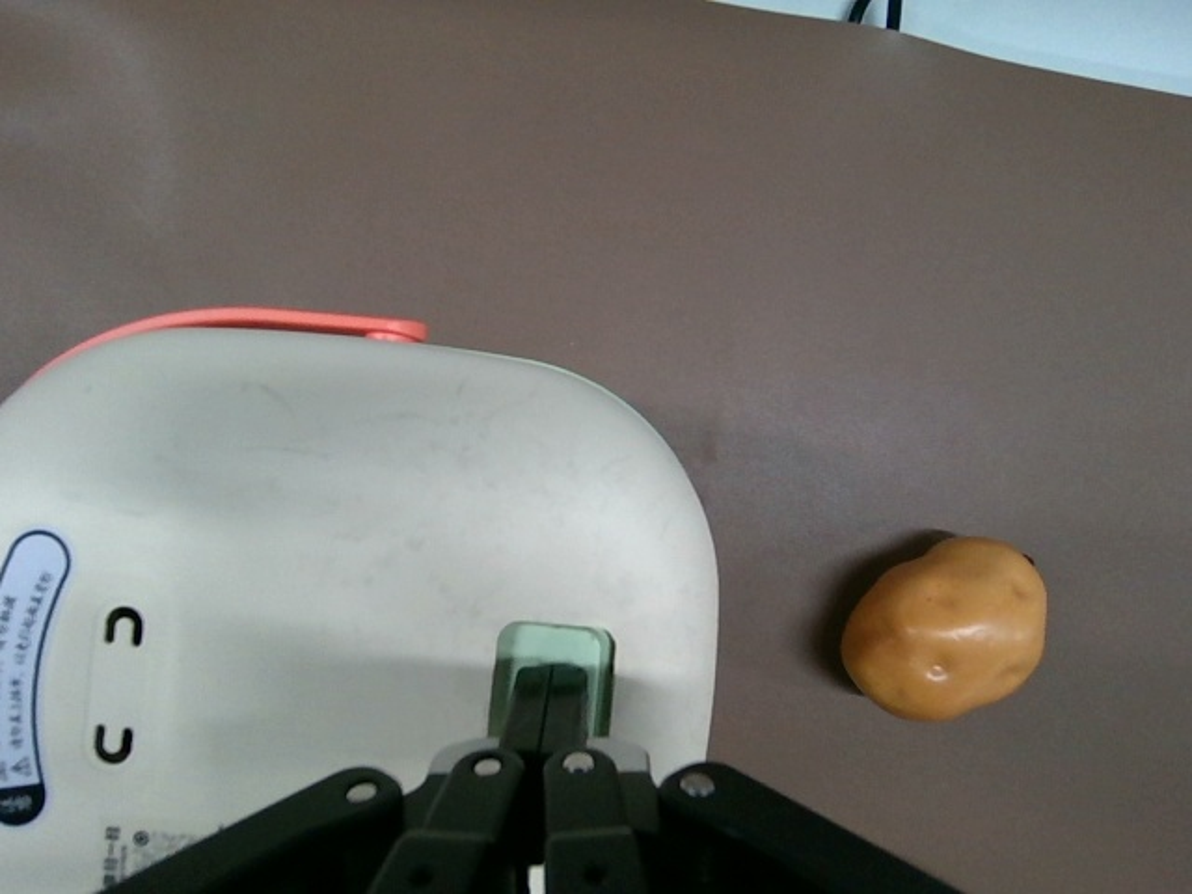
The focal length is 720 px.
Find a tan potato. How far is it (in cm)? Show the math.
Position in the image: (943, 628)
Endpoints: (853, 682), (1044, 582)
Apparent size = √((1044 - 853)² + (682 - 582)²) = 216 px
Real size ≈ 9.0 cm
Distance = focal length · real size / apparent size = 720 · 9.0 / 216 = 30.0 cm
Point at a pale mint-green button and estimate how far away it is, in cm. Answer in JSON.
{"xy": [555, 652], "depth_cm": 15.3}
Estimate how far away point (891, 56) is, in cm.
34.2
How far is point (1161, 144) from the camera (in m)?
0.34
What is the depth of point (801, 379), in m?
0.34
